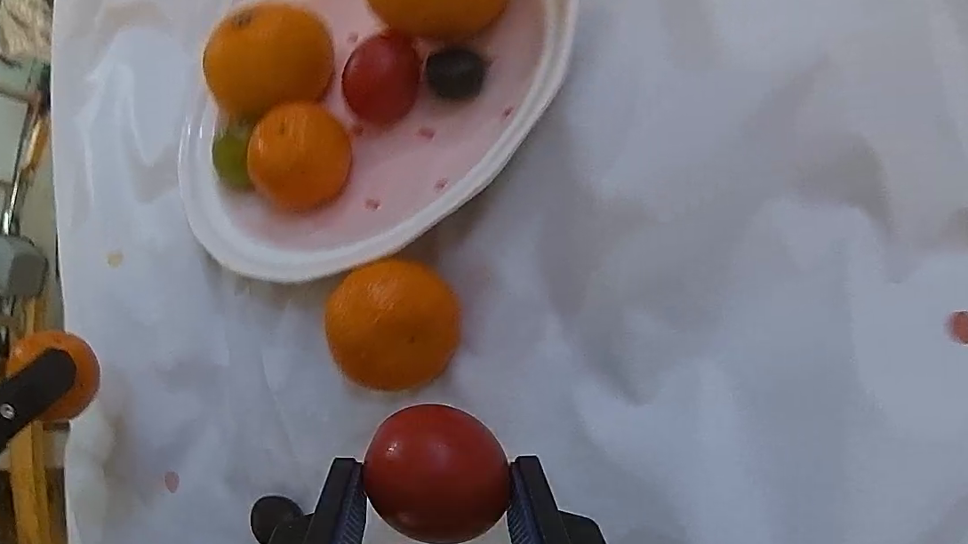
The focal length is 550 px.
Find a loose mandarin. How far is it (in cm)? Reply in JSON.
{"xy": [392, 323], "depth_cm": 17.2}
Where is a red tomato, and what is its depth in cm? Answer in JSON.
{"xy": [436, 486], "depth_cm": 11.0}
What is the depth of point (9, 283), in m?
1.408
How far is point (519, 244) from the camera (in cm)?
17.7
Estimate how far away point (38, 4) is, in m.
0.524
